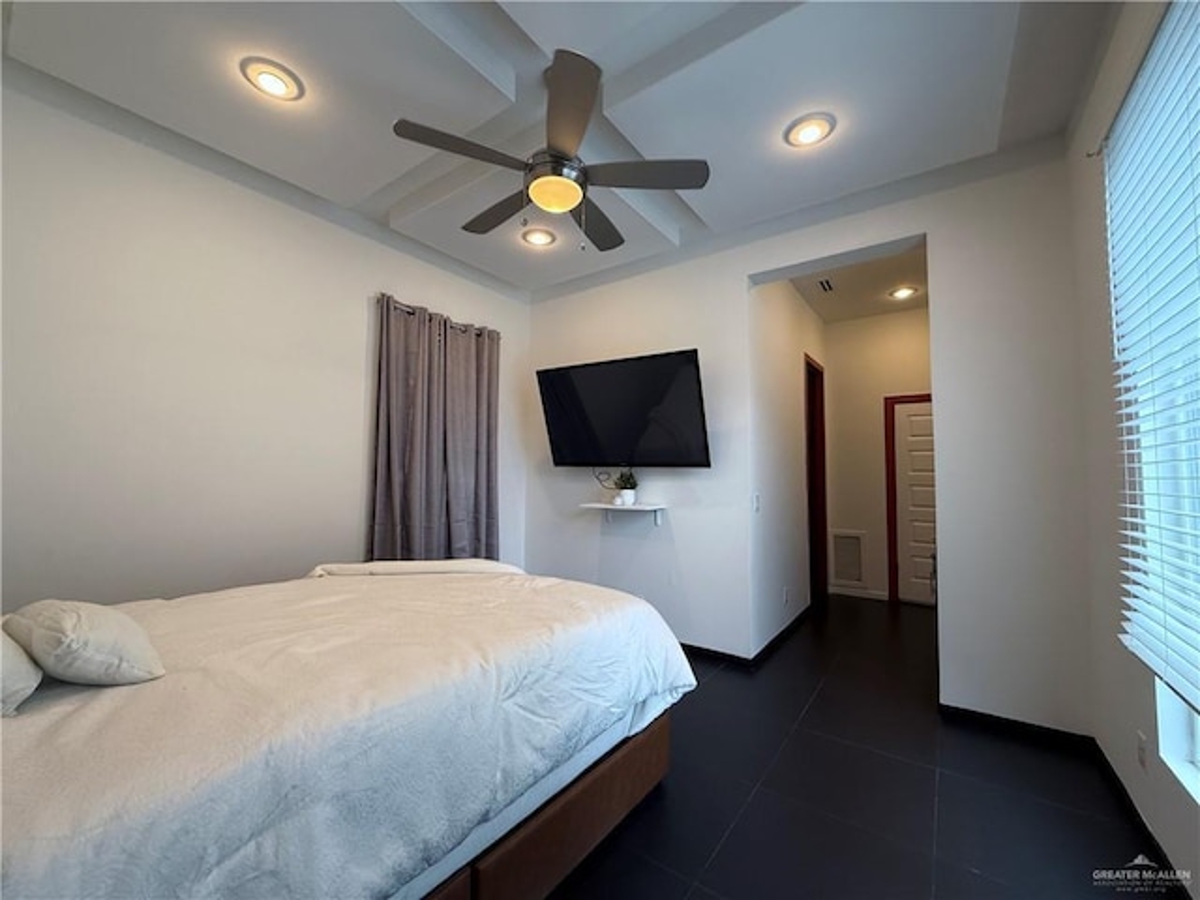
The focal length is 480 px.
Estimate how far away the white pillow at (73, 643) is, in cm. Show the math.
Endpoints: (5, 631), (152, 643)
Actual size ≈ 33.9 cm
Apparent size = √((152 - 5)² + (643 - 631)²) = 147 px
Distance = focal length · actual size / apparent size = 480 · 33.9 / 147 = 110.7 cm
